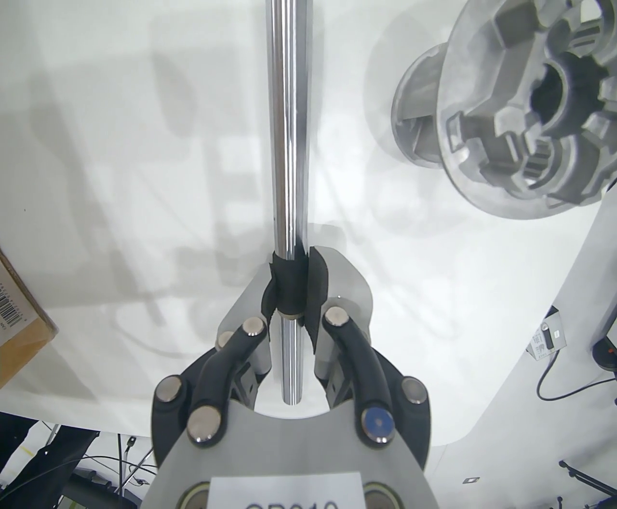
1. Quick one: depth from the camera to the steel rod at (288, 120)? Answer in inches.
Depth: 3.0 in.
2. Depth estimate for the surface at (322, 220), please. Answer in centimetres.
Estimated at 12.0 cm.
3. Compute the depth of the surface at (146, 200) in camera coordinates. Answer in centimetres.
12.1 cm.
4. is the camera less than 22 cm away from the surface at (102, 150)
Yep.
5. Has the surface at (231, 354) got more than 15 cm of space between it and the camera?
Nope.
